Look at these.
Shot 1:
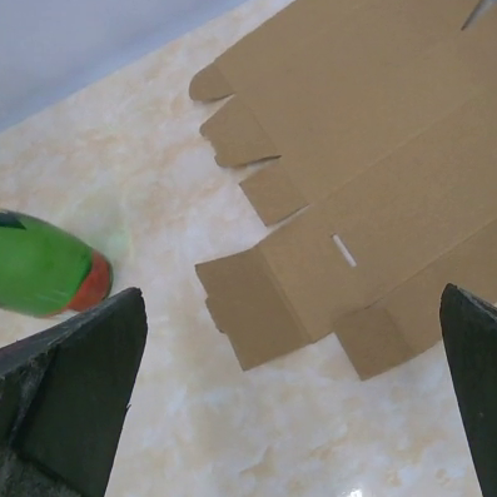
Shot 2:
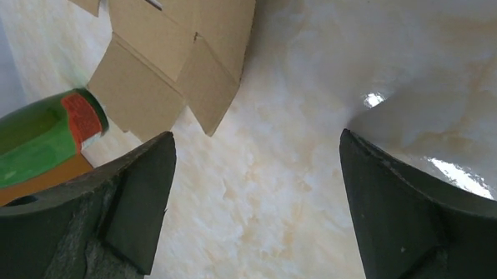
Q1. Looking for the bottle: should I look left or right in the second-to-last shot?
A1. left

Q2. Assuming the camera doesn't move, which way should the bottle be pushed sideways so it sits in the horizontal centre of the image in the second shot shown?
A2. right

